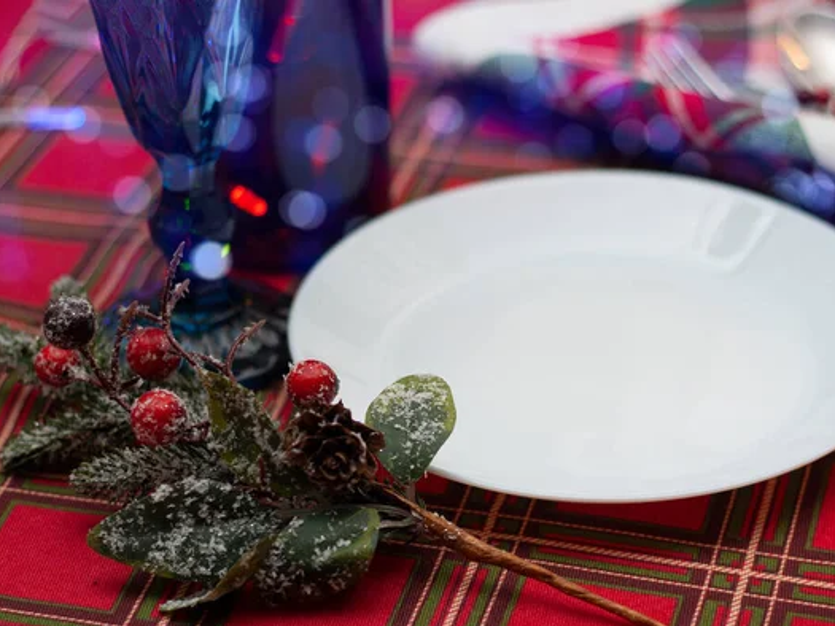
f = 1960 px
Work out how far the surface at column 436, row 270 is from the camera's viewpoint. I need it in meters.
Roughly 0.847 meters
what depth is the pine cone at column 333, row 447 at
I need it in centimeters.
Roughly 63.9 centimeters
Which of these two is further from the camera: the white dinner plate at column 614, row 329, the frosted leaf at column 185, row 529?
The white dinner plate
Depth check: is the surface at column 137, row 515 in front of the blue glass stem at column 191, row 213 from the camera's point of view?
Yes
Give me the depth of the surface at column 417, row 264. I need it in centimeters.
Roughly 84.5 centimeters
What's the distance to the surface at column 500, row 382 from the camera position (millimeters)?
Roughly 775 millimeters
